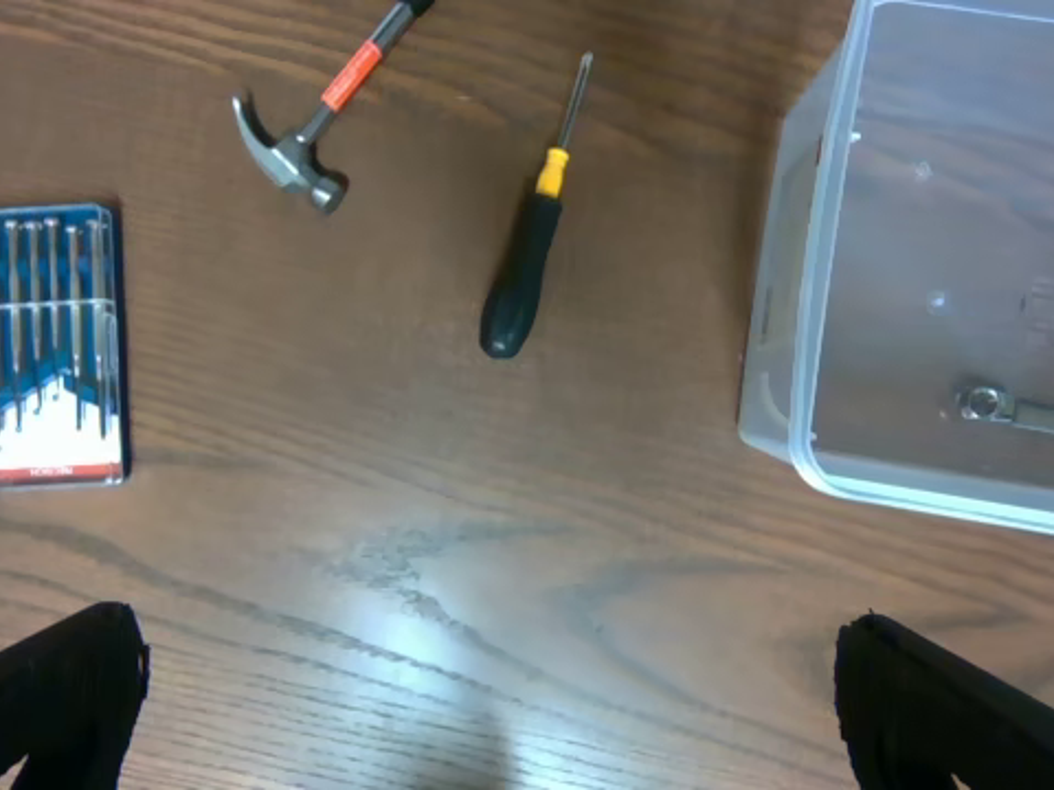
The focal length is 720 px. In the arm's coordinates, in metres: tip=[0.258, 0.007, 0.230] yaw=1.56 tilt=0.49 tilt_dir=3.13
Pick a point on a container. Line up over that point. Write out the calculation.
Container: pixel (978, 244)
Where the gripper would land: (491, 484)
Offset right in the picture ≈ 0.229 m
Offset up in the picture ≈ 0.114 m
Picture right, in the arm's axes = (cos(yaw), sin(yaw)) = (cos(1.56), sin(1.56)) = (0.011, 1.000)
Picture up, in the arm's axes = (-sin(yaw), cos(yaw)) = (-1.000, 0.011)
Move = offset right × picture right + offset up × picture up = 0.229 × (0.011, 1.000) + 0.114 × (-1.000, 0.011) = (-0.111, 0.230) m
Target = tip + move = (0.258, 0.007) + (-0.111, 0.230) = (0.147, 0.237) m
Distance to move = √((-0.111)² + 0.230²) = 0.255 m
Already lined up (within 0.02 m)? 0.255 ≥ 0.02, so no
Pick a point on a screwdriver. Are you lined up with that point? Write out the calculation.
Screwdriver: pixel (514, 299)
Where the gripper would land: (491, 484)
Offset right in the picture ≈ 0.011 m
Offset up in the picture ≈ 0.085 m
Picture right, in the arm's axes = (cos(yaw), sin(yaw)) = (cos(1.56), sin(1.56)) = (0.011, 1.000)
Picture up, in the arm's axes = (-sin(yaw), cos(yaw)) = (-1.000, 0.011)
Move = offset right × picture right + offset up × picture up = 0.011 × (0.011, 1.000) + 0.085 × (-1.000, 0.011) = (-0.085, 0.012) m
Target = tip + move = (0.258, 0.007) + (-0.085, 0.012) = (0.173, 0.019) m
Distance to move = √((-0.085)² + 0.012²) = 0.086 m
Lined up (within 0.02 m)? 0.086 ≥ 0.02, so no
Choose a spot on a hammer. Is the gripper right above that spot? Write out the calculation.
Hammer: pixel (284, 156)
Where the gripper would land: (491, 484)
Offset right in the picture ≈ -0.098 m
Offset up in the picture ≈ 0.153 m
Picture right, in the arm's axes = (cos(yaw), sin(yaw)) = (cos(1.56), sin(1.56)) = (0.011, 1.000)
Picture up, in the arm's axes = (-sin(yaw), cos(yaw)) = (-1.000, 0.011)
Move = offset right × picture right + offset up × picture up = -0.098 × (0.011, 1.000) + 0.153 × (-1.000, 0.011) = (-0.154, -0.096) m
Target = tip + move = (0.258, 0.007) + (-0.154, -0.096) = (0.104, -0.089) m
Distance to move = √((-0.154)² + (-0.096)²) = 0.181 m
Lined up (within 0.02 m)? 0.181 ≥ 0.02, so no
